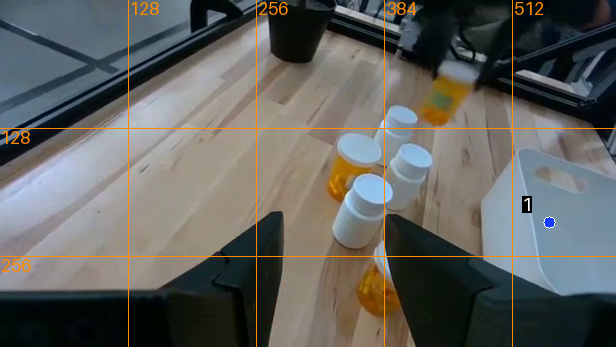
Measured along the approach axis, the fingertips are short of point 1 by 9.2 in.
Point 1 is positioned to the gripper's right.
